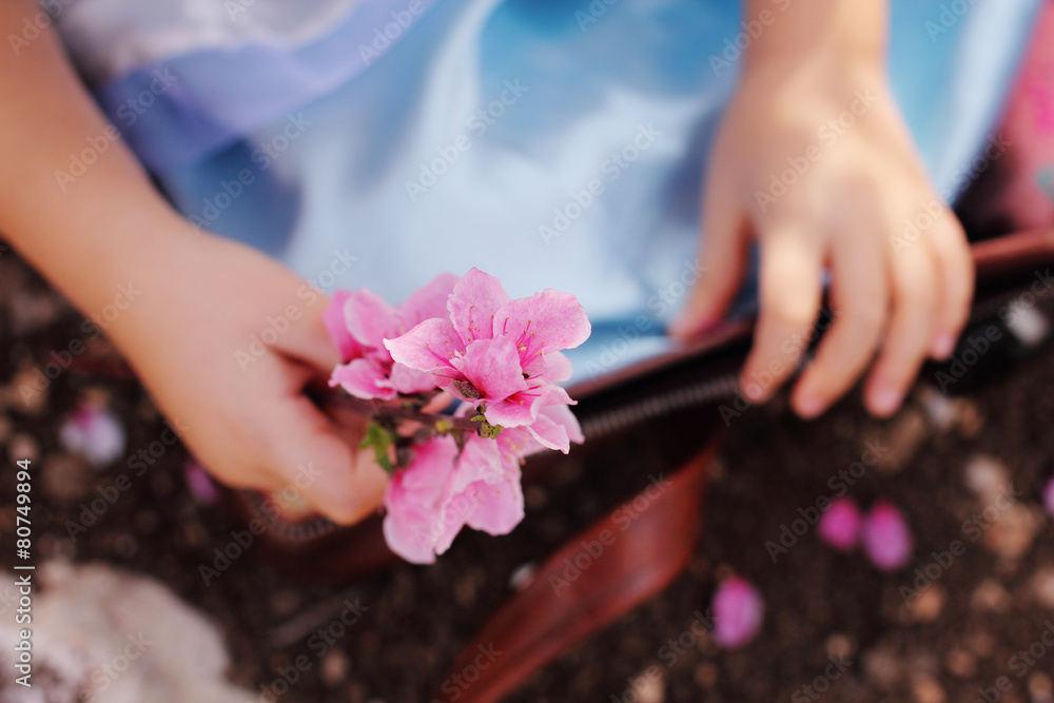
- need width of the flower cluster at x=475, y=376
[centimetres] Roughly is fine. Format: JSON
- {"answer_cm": 8}
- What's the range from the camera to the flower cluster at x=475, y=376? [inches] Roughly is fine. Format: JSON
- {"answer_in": 9}
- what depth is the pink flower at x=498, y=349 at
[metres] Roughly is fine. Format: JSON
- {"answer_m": 0.21}
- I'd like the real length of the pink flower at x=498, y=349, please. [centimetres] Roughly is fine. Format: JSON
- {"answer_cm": 5}
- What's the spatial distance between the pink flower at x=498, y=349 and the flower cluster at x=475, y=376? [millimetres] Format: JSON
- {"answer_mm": 11}
